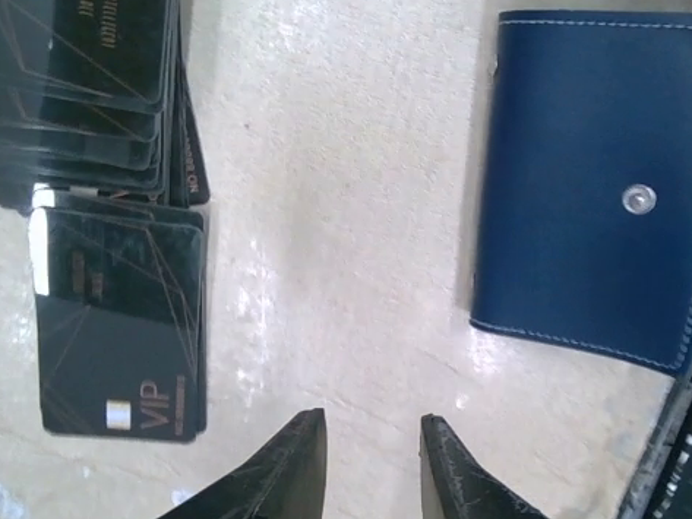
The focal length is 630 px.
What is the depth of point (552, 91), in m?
0.191
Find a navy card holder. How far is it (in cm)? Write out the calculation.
Position in the image: (625, 86)
Edges: (598, 352), (635, 13)
Span in the image = √((635 − 598)² + (352 − 13)²) = 341 px
True span ≈ 10.2 cm
Distance = focal length × true span ÷ span in the image = 630 × 10.2 ÷ 341 = 18.8 cm
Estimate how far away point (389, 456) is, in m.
0.256
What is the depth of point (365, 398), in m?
0.246
